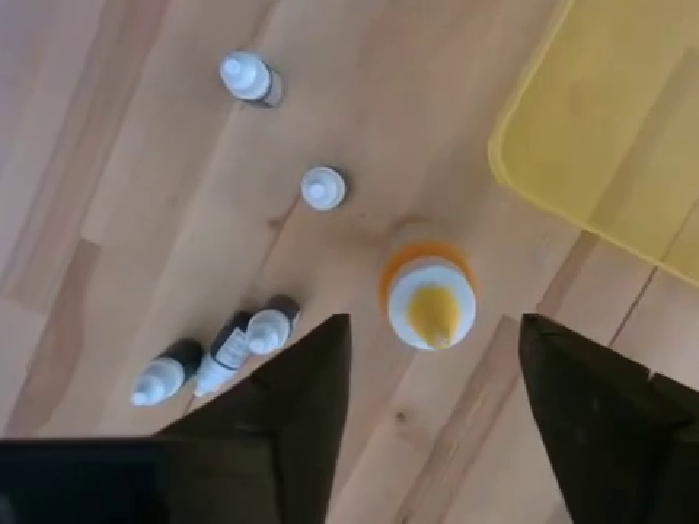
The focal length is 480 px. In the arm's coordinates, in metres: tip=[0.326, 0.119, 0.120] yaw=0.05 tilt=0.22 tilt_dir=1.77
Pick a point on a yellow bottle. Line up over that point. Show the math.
Yellow bottle: pixel (427, 281)
Spot straight below the gripper: (438, 307)
Offset right in the picture ≈ -0.003 m
Offset up in the picture ≈ 0.007 m
Picture right, in the arm's axes = (cos(yaw), sin(yaw)) = (cos(0.05), sin(0.05)) = (0.999, 0.050)
Picture up, in the arm's axes = (-sin(yaw), cos(yaw)) = (-0.050, 0.999)
Move = offset right · picture right + offset up · picture up = -0.003 · (0.999, 0.050) + 0.007 · (-0.050, 0.999) = (-0.003, 0.007) m
Target = tip + move = (0.326, 0.119) + (-0.003, 0.007) = (0.323, 0.126) m
Length of the move = √((-0.003)² + 0.007²) = 0.008 m
Lined up to begin with (within 0.02 m)? 0.008 < 0.02, so yes
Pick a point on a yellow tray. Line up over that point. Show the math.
Yellow tray: pixel (680, 137)
Spot straight below the gripper: (438, 307)
Offset right in the picture ≈ 0.122 m
Offset up in the picture ≈ 0.060 m
Picture right, in the arm's axes = (cos(yaw), sin(yaw)) = (cos(0.05), sin(0.05)) = (0.999, 0.050)
Picture up, in the arm's axes = (-sin(yaw), cos(yaw)) = (-0.050, 0.999)
Move = offset right · picture right + offset up · picture up = 0.122 · (0.999, 0.050) + 0.060 · (-0.050, 0.999) = (0.119, 0.066) m
Target = tip + move = (0.326, 0.119) + (0.119, 0.066) = (0.445, 0.185) m
Length of the move = √(0.119² + 0.066²) = 0.136 m
Lined up to begin with (within 0.02 m)? 0.136 ≥ 0.02, so no
